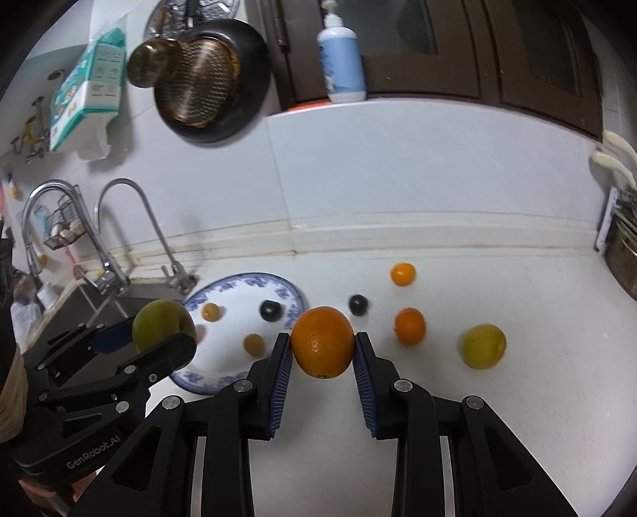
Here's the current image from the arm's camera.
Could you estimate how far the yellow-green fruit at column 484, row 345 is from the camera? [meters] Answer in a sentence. From where the picture was taken, the yellow-green fruit at column 484, row 345 is about 0.188 m away.
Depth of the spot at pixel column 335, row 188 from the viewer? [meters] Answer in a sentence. In this image, the depth of the spot at pixel column 335, row 188 is roughly 0.379 m.
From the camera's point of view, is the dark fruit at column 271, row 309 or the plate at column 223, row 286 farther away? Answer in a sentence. From the camera's viewpoint, the farther of the plate at column 223, row 286 and the dark fruit at column 271, row 309 is the plate.
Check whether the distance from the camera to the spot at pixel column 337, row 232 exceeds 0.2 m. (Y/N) Y
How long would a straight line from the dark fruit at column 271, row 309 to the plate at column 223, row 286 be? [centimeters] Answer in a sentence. The actual distance between the dark fruit at column 271, row 309 and the plate at column 223, row 286 is close to 12.7 cm.
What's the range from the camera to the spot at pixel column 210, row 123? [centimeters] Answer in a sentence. The distance from the camera to the spot at pixel column 210, row 123 is 29.6 cm.
